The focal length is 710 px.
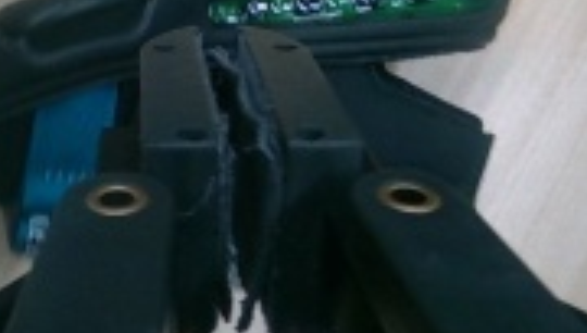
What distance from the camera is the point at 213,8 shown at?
0.160 m

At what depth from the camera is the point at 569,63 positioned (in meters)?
0.273

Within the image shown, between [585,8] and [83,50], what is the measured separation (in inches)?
8.19

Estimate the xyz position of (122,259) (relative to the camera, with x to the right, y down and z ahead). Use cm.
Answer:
(-1.7, 0.9, 6.9)

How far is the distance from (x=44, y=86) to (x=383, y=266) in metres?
0.092

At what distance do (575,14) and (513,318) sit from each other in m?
0.239

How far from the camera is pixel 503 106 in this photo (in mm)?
261

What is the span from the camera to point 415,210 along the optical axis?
0.080 metres

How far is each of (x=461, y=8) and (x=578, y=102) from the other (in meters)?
0.101

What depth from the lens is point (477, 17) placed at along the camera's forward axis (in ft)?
0.626

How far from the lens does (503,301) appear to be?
67 mm

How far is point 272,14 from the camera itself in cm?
16.9

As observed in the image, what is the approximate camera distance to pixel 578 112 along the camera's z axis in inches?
10.58

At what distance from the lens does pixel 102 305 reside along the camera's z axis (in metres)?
0.062

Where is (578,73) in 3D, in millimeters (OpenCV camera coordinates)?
(100, -34, 273)

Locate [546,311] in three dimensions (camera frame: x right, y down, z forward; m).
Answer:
(0.021, 0.012, 0.066)

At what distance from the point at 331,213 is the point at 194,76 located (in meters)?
0.032
